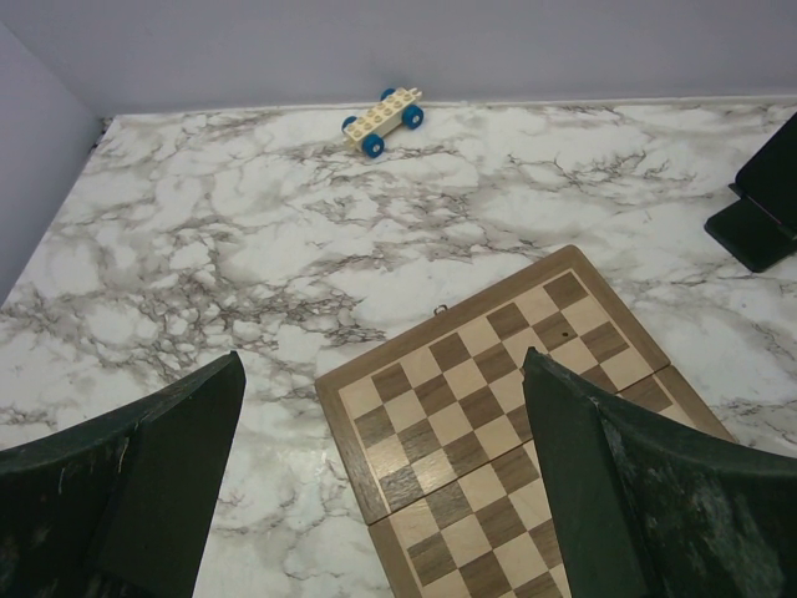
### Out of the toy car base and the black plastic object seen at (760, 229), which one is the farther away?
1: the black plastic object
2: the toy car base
2: the toy car base

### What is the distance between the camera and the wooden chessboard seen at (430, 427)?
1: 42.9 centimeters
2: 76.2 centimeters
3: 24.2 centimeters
1: 42.9 centimeters

